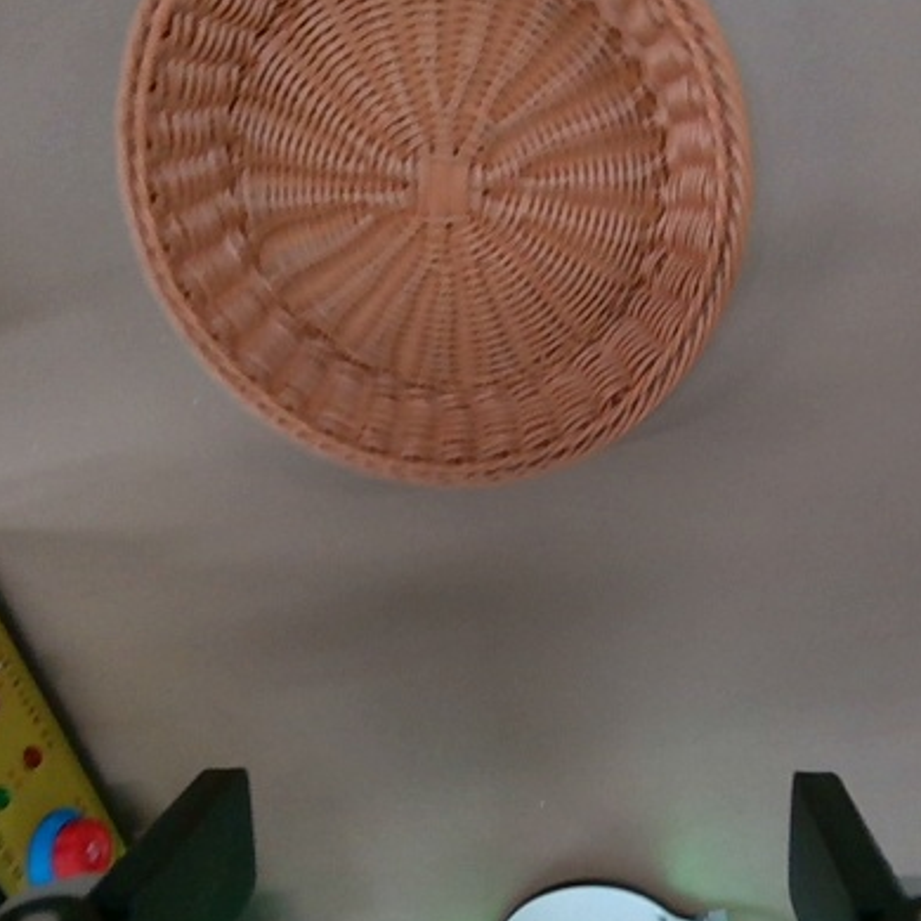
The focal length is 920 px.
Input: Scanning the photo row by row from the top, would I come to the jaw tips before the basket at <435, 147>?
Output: no
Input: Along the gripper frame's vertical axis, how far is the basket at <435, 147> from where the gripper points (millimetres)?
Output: 172 up
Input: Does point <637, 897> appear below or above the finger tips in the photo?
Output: below
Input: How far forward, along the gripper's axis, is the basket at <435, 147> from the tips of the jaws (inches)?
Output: 12.7
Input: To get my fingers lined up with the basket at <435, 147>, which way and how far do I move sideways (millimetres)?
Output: 66 left
